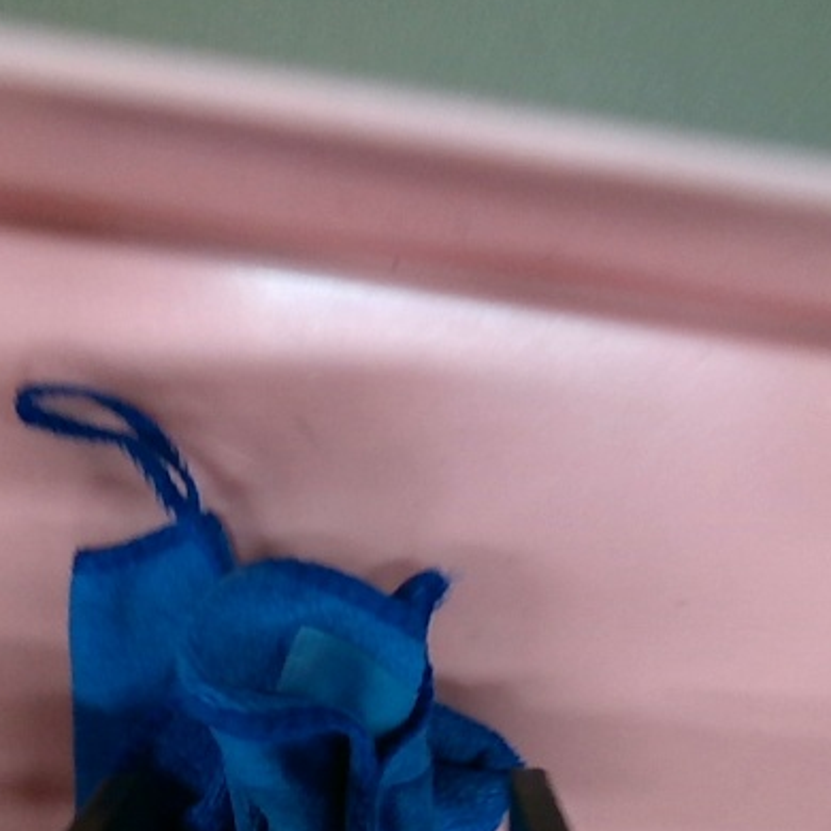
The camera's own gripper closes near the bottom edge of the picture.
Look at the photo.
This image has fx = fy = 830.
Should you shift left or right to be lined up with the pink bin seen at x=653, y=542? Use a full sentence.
The pink bin seen at x=653, y=542 is positioned to the gripper's right.
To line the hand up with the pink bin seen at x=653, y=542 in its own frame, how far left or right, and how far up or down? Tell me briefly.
Move 7.9 centimeters right and 4.5 centimeters up.
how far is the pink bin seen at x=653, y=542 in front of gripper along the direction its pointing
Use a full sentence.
The forward distance from the fingertips along the gripper's pointing direction to the pink bin seen at x=653, y=542 is 4.5 centimeters.
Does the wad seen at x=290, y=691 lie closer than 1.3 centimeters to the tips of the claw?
Nope.
